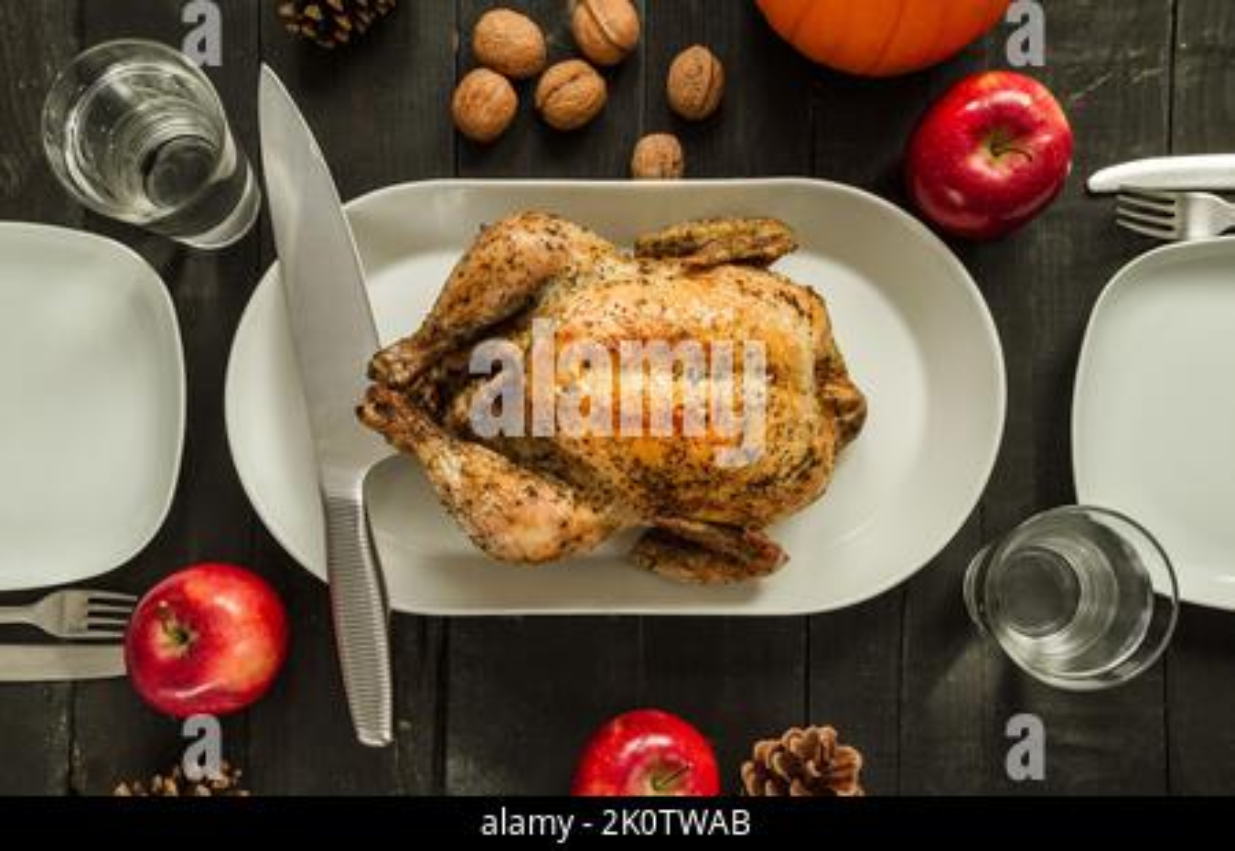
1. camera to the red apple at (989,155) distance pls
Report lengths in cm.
82.9 cm
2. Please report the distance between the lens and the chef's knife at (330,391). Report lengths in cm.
83.7 cm
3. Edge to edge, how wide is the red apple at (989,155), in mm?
80 mm
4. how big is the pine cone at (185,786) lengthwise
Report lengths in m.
0.064 m
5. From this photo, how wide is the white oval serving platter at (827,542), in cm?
20.6 cm
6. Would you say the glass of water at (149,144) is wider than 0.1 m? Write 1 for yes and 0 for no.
0
